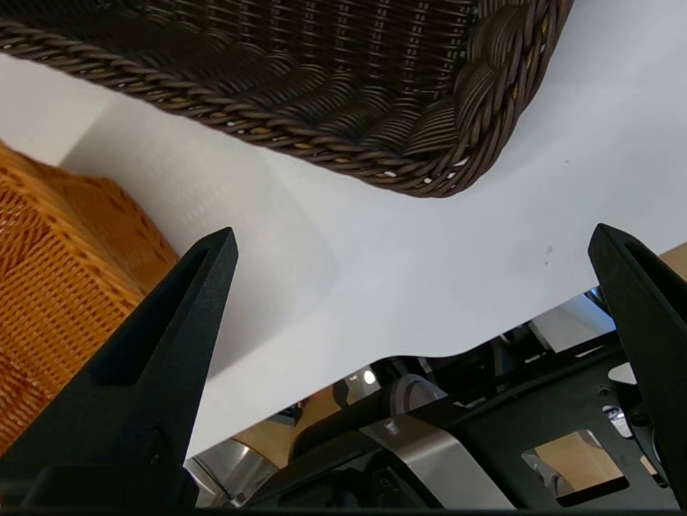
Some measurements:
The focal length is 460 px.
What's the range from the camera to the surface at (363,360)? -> 13.8 inches
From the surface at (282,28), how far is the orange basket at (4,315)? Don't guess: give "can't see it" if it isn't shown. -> 14.8 inches
